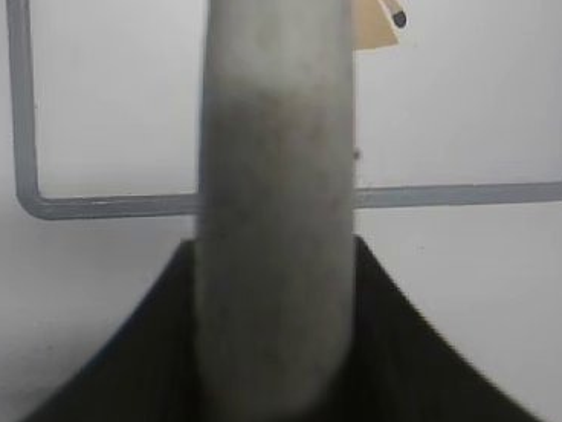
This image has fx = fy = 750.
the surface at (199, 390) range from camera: 9.3 cm.
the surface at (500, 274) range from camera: 31.4 cm.
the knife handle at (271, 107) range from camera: 8.3 cm.
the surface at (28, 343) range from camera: 29.9 cm.
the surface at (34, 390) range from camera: 30.3 cm.
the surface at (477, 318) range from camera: 31.7 cm.
